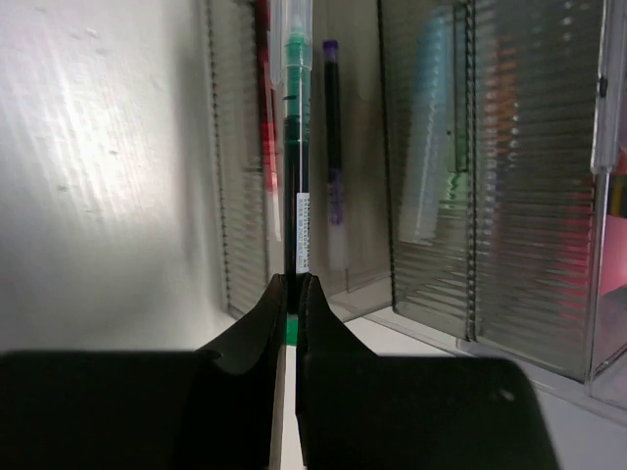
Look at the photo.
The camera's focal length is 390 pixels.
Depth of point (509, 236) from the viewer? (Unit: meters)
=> ~0.15 meters.
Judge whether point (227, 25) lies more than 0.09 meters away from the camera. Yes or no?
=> Yes.
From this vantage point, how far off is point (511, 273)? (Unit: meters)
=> ~0.16 meters.
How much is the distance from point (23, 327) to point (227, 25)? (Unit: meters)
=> ~0.18 meters.
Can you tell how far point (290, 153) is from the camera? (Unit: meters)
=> ~0.13 meters.
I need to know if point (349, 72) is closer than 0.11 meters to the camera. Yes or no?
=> No.
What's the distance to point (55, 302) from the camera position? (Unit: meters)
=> ~0.17 meters.
